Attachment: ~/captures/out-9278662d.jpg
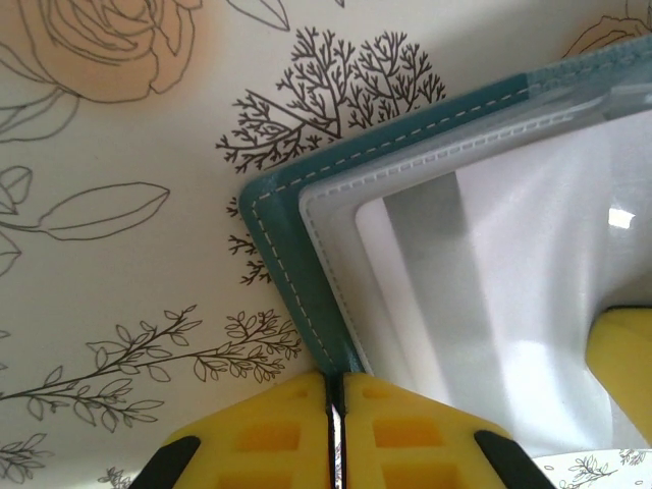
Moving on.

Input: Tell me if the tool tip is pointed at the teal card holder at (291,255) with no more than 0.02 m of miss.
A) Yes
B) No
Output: B)
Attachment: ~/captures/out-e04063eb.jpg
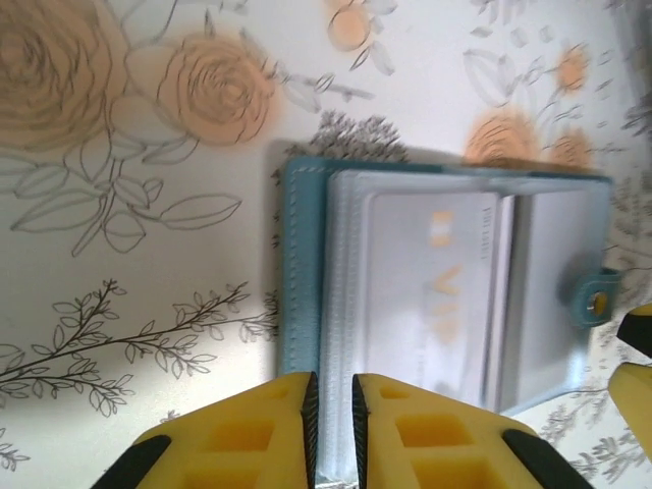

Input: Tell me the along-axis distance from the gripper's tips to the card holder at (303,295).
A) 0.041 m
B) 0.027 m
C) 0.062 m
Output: B)
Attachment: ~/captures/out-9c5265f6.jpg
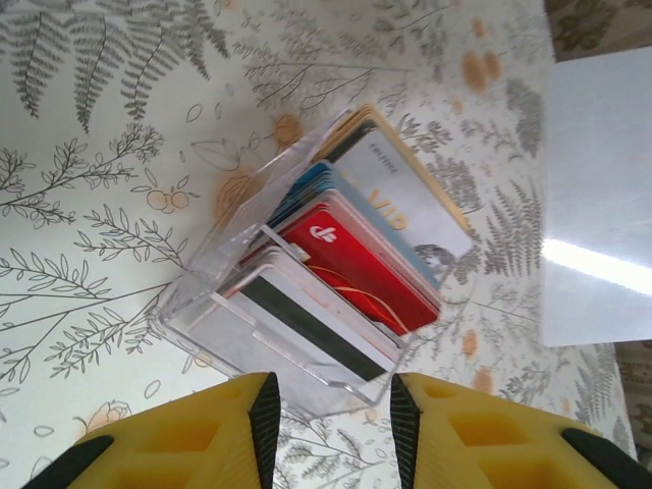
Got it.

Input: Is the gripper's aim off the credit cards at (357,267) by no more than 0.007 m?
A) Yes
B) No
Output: B)
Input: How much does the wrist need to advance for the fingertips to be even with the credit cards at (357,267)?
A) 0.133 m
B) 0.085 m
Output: B)
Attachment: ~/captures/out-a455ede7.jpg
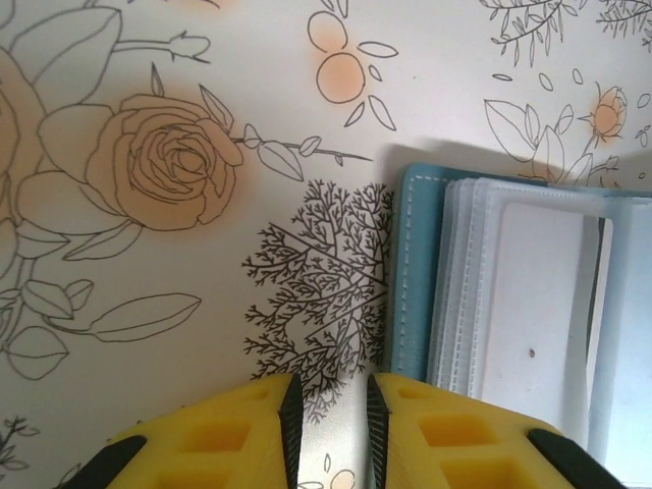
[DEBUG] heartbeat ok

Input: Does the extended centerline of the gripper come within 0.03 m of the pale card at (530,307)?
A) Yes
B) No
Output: B)
